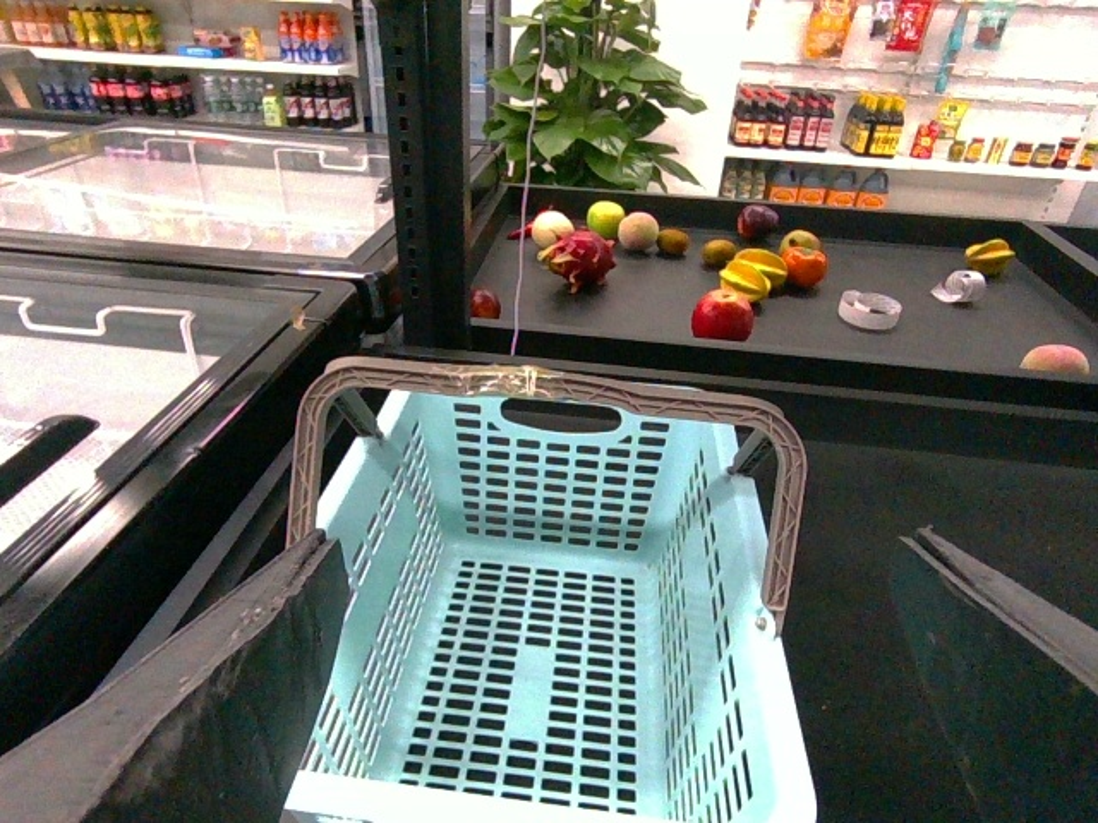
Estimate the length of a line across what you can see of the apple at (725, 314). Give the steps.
Physical size: about 9.4 cm
Opposite edges: (694, 311), (754, 317)
Size in pixels = sqrt((754 - 694)^2 + (317 - 311)^2) = 60 px
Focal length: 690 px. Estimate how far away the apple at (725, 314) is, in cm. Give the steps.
Distance from the camera = focal length * physical size / size in pixels = 690 * 9.4 / 60 = 108.1 cm
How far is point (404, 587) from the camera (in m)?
0.570
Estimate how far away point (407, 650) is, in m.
0.579
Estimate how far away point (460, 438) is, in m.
0.645
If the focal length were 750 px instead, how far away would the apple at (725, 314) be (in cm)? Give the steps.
Distance from the camera = focal length * physical size / size in pixels = 750 * 9.4 / 60 = 117.5 cm
